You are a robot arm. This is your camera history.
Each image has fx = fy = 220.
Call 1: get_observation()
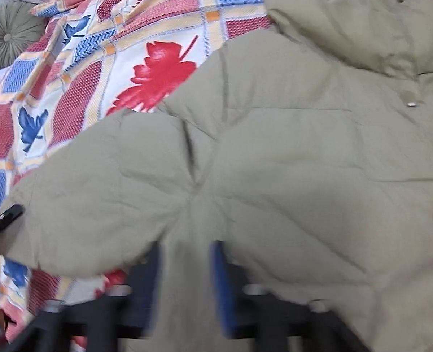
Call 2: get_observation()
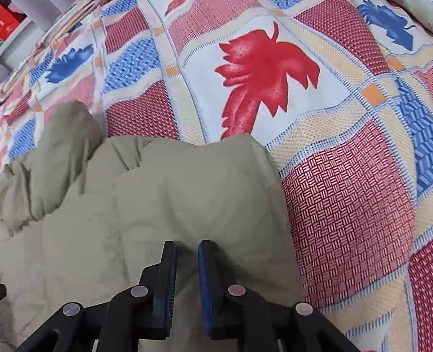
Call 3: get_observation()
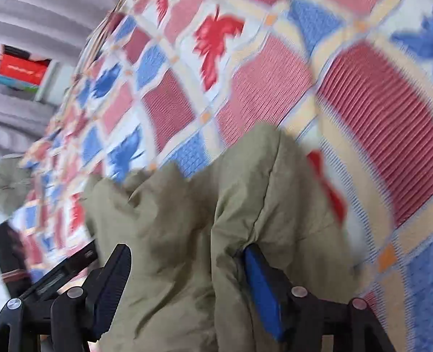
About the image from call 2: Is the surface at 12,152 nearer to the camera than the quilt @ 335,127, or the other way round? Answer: the quilt @ 335,127
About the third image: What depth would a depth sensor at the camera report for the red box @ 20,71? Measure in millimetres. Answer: 812 millimetres
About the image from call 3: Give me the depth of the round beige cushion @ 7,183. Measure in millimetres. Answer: 845 millimetres
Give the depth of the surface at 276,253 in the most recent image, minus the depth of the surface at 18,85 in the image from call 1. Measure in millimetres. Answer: -193 millimetres
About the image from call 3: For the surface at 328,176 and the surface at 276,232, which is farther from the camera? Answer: the surface at 328,176
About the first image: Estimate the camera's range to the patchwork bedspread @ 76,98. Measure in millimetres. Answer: 294 millimetres
